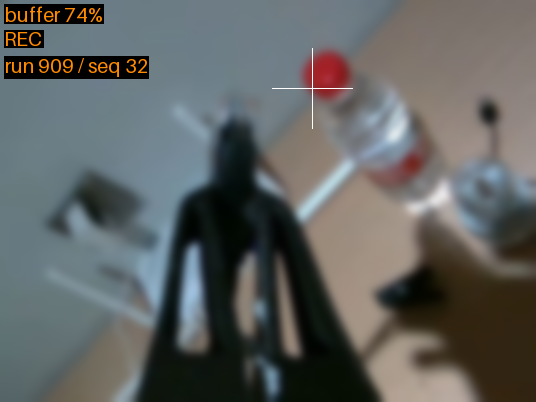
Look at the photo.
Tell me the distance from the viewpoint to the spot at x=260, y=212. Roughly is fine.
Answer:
4 inches
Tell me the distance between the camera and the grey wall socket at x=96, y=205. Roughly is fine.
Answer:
23 inches
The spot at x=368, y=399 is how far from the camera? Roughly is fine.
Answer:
3 inches
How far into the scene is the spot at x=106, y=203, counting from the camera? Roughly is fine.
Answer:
23 inches
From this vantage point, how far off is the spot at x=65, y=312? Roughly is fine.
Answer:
26 inches
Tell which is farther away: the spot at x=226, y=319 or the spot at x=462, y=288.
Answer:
The spot at x=462, y=288
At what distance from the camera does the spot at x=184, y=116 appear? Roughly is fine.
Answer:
22 inches
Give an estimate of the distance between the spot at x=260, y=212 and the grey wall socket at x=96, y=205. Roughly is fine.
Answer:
20 inches
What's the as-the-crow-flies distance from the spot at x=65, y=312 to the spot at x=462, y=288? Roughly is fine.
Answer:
20 inches
